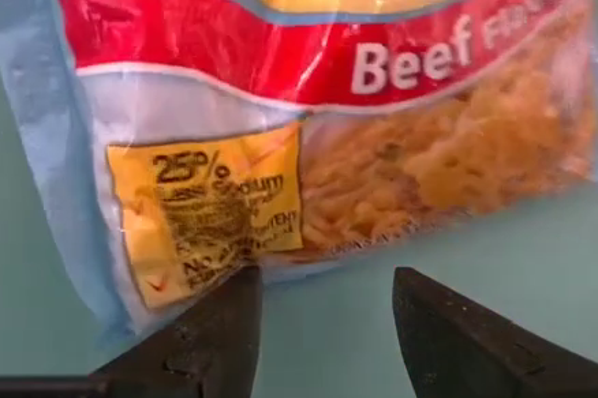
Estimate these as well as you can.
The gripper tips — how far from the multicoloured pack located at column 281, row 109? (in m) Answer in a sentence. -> The Euclidean distance from the gripper fingertips to the multicoloured pack located at column 281, row 109 is 0.045 m.
